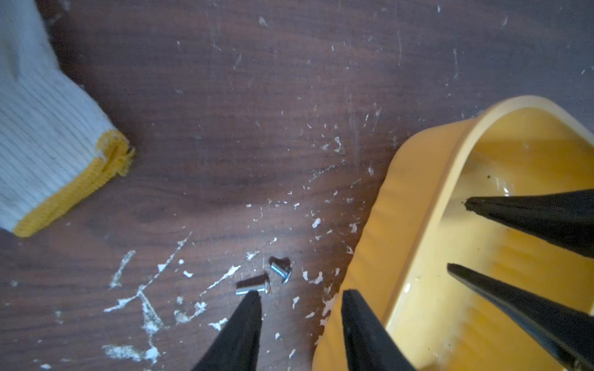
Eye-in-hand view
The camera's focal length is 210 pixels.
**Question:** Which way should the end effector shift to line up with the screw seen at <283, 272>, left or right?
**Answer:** Left.

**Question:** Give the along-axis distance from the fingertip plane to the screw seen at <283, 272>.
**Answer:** Around 4.3 cm.

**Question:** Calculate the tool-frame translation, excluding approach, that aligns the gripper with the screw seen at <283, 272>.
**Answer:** Left 1.1 cm, down 3.2 cm.

